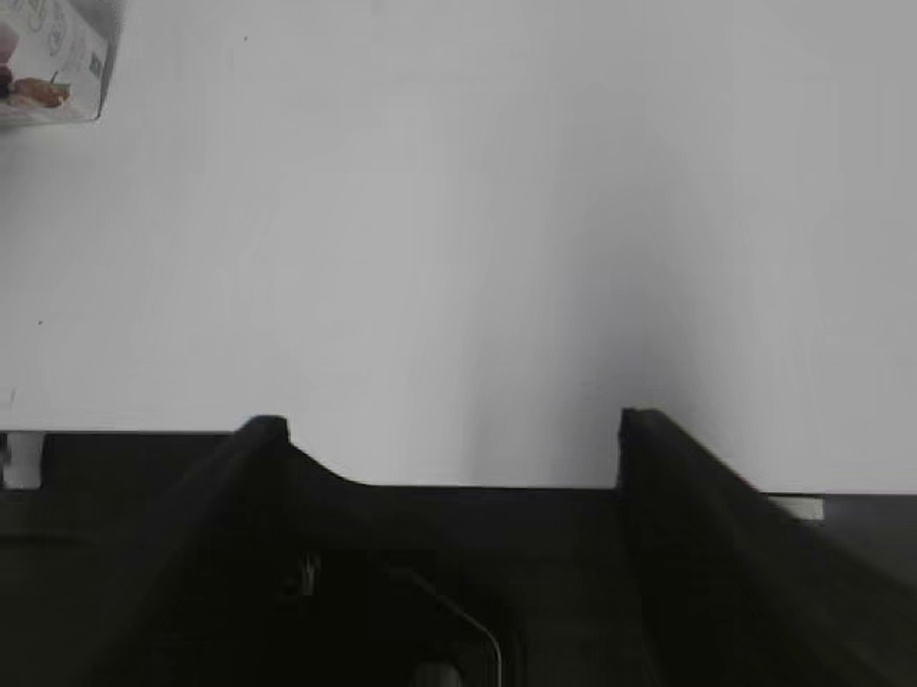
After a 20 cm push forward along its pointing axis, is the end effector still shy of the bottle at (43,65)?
Yep.
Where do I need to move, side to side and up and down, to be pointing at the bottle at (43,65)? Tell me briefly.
18.9 cm to the left and 4.4 cm up to line up with the bottle at (43,65).
